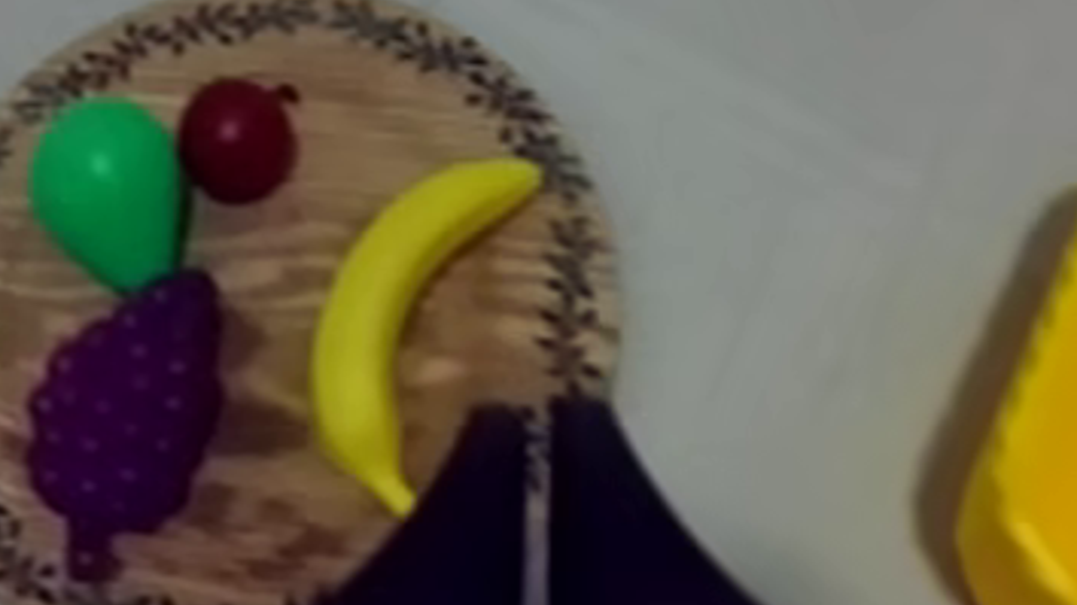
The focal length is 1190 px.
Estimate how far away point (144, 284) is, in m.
0.434
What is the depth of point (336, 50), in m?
0.507
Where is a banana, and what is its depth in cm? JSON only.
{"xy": [384, 326], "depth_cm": 42.9}
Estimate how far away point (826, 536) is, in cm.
43.9
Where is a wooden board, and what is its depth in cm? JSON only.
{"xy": [263, 481], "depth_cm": 43.1}
